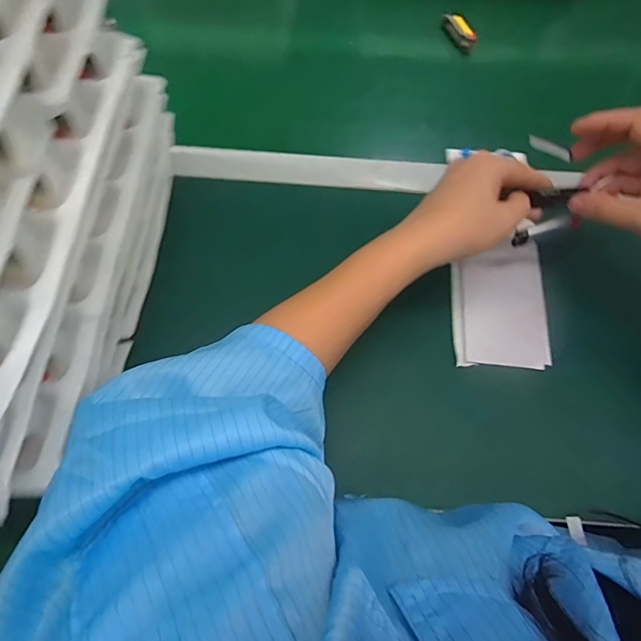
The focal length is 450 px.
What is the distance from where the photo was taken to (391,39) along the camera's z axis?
744 millimetres

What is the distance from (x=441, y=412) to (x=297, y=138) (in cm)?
36.6

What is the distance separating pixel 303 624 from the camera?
0.512 ft

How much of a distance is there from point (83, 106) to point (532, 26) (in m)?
0.79

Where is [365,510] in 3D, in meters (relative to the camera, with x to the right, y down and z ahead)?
(0.026, 0.108, 0.253)

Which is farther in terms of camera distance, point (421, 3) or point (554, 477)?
point (421, 3)

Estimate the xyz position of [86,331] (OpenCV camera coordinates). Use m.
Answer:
(-0.140, 0.007, 0.266)

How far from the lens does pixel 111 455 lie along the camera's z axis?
7.84 inches

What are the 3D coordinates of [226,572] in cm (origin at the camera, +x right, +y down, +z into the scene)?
(-3.6, 9.5, 16.9)

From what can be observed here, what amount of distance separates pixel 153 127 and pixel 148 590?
34.4 cm

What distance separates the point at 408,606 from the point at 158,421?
133mm

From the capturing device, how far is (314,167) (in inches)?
18.41

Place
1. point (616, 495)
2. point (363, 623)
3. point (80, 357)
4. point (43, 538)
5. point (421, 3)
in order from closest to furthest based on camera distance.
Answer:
point (363, 623) < point (43, 538) < point (80, 357) < point (616, 495) < point (421, 3)

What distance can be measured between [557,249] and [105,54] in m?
0.40

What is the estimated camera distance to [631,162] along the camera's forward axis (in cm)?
34.3

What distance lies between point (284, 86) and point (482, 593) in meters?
0.53

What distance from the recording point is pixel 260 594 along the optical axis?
0.518 ft

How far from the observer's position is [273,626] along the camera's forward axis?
0.493 ft

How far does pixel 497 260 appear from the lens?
413 millimetres

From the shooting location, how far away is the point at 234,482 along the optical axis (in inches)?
7.90

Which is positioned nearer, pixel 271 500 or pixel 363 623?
pixel 363 623

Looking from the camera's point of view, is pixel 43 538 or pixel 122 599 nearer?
pixel 122 599

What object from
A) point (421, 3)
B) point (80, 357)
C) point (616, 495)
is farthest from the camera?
point (421, 3)
